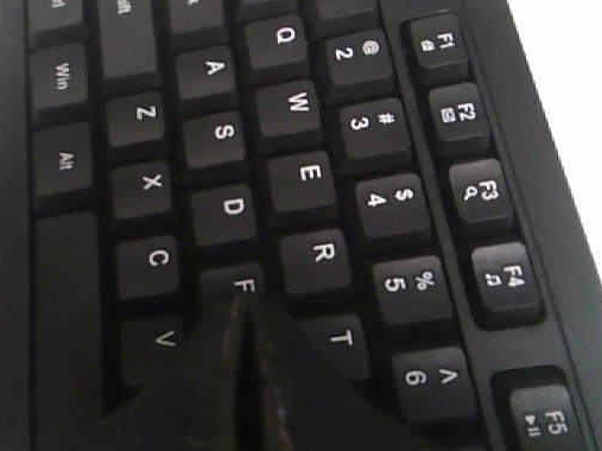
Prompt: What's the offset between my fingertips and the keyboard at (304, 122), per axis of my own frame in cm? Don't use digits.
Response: right: one centimetre, up: four centimetres and forward: four centimetres

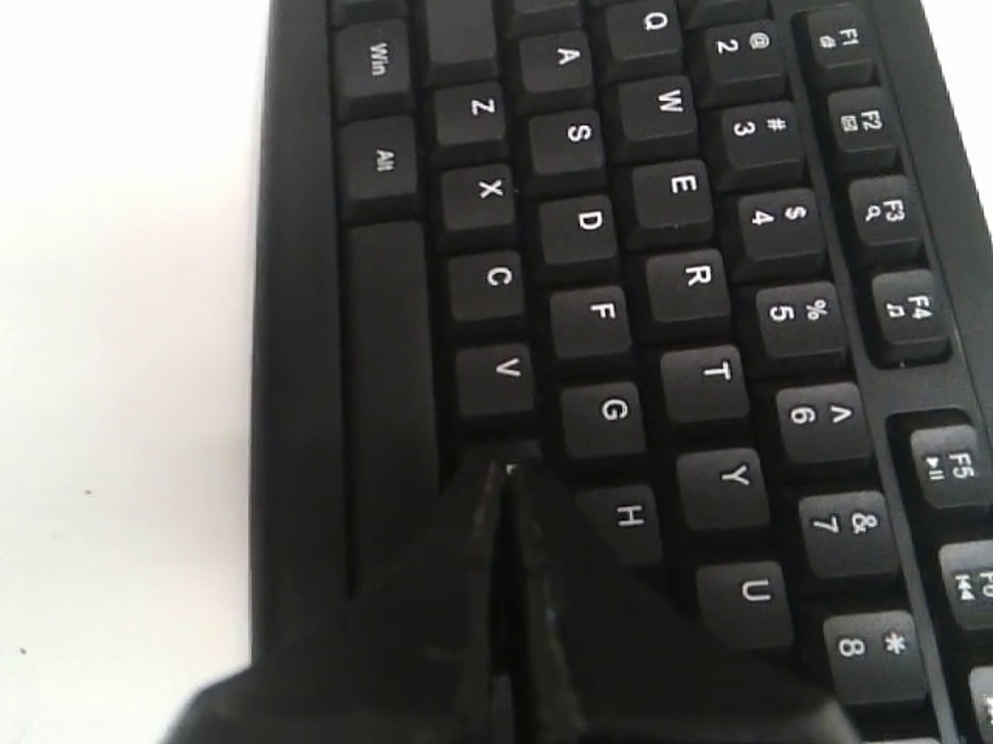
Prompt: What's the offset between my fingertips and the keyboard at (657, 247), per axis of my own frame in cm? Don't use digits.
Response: right: three centimetres, up: four centimetres and forward: five centimetres

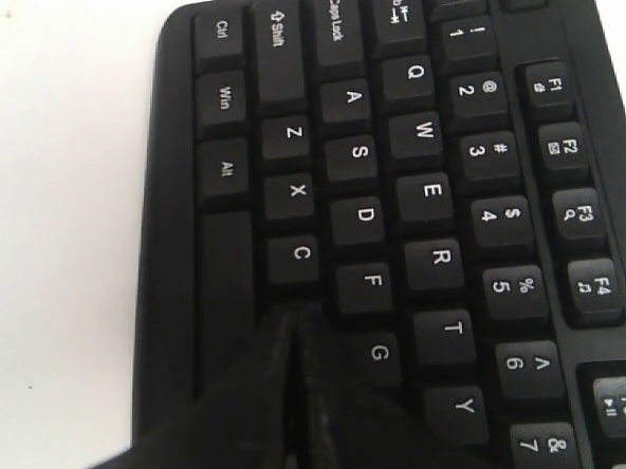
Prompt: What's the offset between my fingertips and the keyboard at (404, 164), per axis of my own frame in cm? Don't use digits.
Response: right: three centimetres, up: four centimetres and forward: five centimetres

